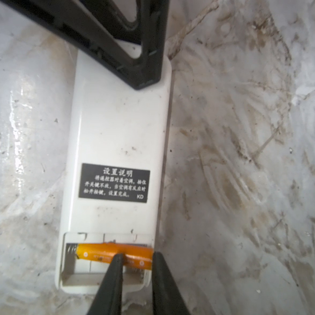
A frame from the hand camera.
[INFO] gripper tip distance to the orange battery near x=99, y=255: 0.7in
